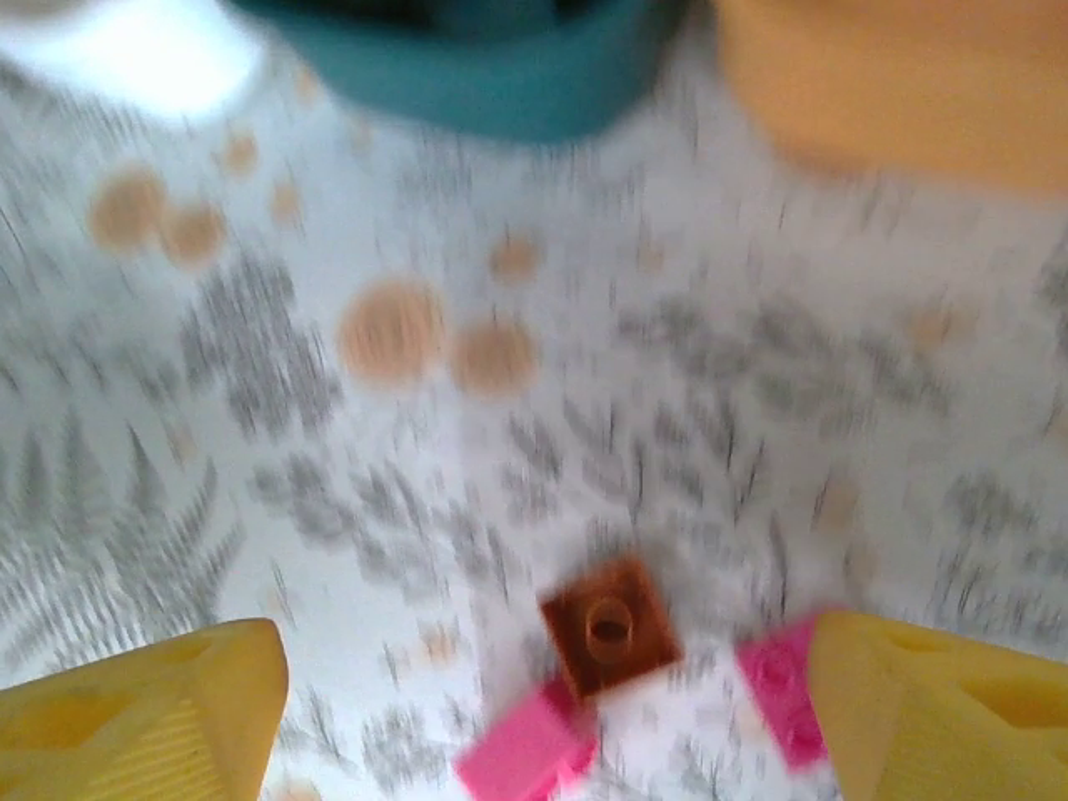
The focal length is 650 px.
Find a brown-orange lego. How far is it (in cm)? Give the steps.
Pixel: (609, 626)
Endpoints: (556, 650), (661, 604)
Span in the image = sqrt((661 - 556)^2 + (650 - 604)^2) = 115 px
Physical span: about 3.2 cm
Distance = focal length * physical span / span in the image = 650 * 3.2 / 115 = 18.1 cm
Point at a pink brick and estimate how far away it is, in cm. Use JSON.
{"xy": [773, 663], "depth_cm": 16.9}
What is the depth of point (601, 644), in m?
0.178
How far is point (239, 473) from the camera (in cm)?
24.0
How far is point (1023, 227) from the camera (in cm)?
20.1
